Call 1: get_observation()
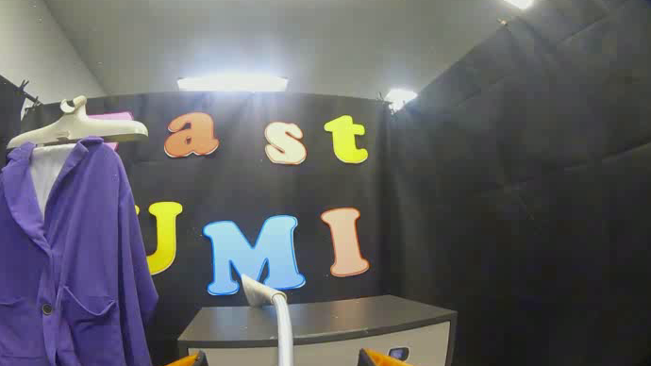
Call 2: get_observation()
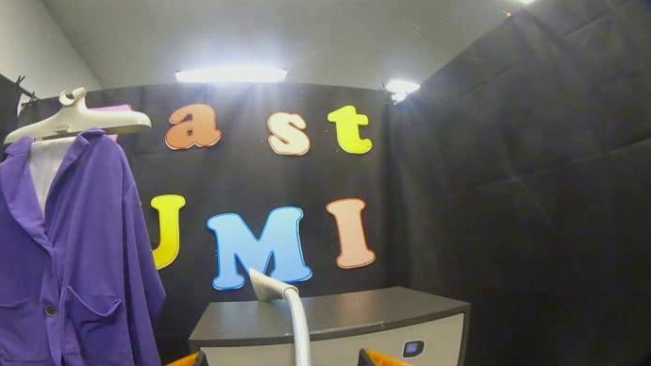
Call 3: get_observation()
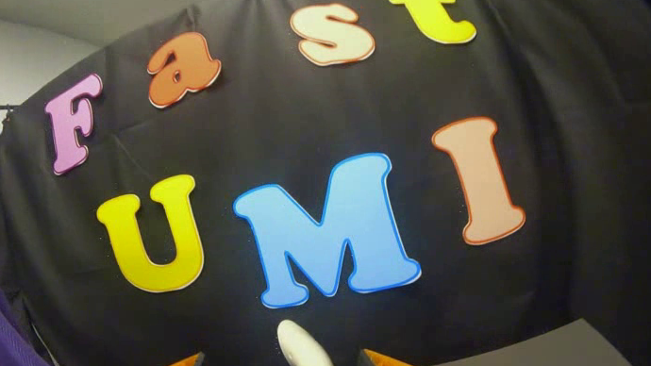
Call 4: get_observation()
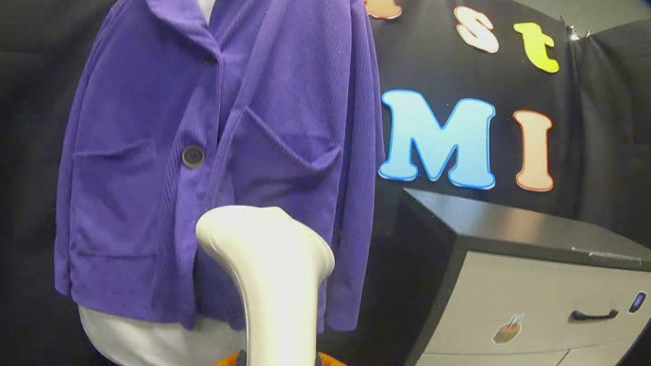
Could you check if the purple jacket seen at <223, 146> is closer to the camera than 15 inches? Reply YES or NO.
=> YES.
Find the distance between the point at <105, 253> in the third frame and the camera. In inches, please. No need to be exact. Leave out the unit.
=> 25
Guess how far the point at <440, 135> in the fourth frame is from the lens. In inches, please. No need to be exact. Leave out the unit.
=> 33
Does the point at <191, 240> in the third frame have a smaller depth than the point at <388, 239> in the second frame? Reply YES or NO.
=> YES.
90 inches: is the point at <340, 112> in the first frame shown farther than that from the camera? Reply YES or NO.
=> NO.
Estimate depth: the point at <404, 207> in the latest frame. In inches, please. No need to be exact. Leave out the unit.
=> 20
